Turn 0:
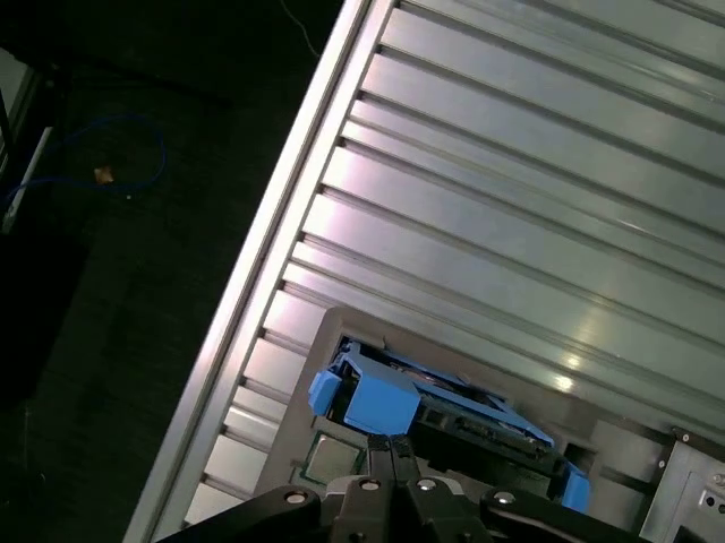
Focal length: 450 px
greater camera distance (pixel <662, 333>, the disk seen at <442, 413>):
Pixel <662, 333>.
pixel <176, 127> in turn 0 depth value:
1.165 metres.
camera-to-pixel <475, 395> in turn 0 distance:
0.290 metres.
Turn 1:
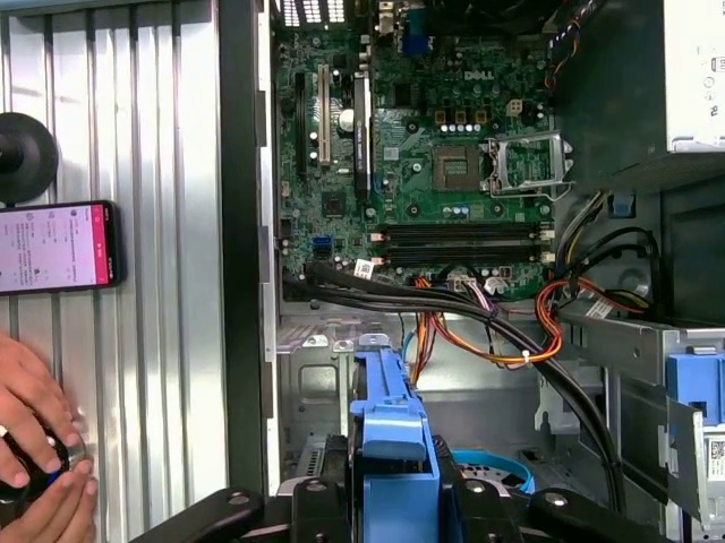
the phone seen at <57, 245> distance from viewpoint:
0.402 metres.
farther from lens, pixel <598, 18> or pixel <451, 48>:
Pixel <451, 48>.
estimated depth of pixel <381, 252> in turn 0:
0.343 metres.
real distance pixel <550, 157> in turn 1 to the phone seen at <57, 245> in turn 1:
0.452 metres.
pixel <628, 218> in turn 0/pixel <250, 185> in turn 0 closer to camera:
Pixel <628, 218> in turn 0.
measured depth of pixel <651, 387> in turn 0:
0.338 metres.
